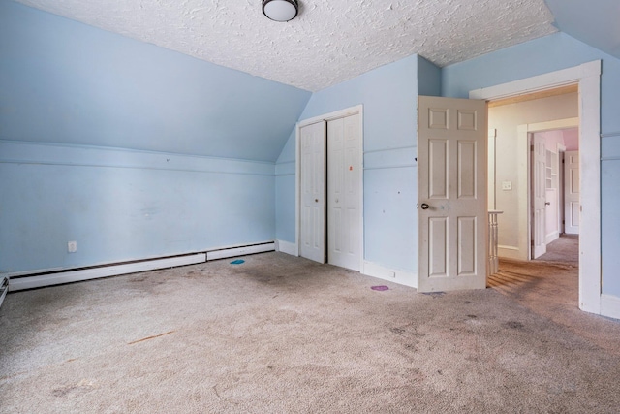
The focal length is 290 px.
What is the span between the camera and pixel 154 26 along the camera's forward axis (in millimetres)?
2748

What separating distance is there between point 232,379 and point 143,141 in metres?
3.57

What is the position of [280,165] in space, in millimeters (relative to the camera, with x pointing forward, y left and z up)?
(5508, 560, 789)

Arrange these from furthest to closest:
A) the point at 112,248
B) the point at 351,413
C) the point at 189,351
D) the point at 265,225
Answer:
the point at 265,225, the point at 112,248, the point at 189,351, the point at 351,413

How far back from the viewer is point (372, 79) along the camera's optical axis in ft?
12.4

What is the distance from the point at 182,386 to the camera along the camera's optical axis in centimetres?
164

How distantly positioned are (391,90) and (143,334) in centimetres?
358

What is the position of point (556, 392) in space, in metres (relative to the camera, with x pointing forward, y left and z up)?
(1.58, -1.34, -1.00)

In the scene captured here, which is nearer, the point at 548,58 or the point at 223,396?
the point at 223,396

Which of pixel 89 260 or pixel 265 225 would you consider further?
pixel 265 225

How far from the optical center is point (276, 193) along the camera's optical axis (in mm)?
5621

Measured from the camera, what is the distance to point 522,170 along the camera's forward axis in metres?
4.69

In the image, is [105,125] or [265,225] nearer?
[105,125]

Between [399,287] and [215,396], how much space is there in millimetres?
2394

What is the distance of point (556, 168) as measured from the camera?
660 centimetres

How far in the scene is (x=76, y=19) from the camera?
8.77 ft

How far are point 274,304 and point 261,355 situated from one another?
0.90 meters

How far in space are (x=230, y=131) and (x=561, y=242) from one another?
7.11 meters

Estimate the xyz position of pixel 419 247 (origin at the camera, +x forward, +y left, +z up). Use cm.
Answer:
(323, -122, -45)

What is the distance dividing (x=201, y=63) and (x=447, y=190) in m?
3.25

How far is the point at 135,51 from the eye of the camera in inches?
121

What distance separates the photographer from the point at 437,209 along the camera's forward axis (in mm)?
3244

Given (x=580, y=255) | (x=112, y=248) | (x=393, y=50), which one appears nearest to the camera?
(x=580, y=255)
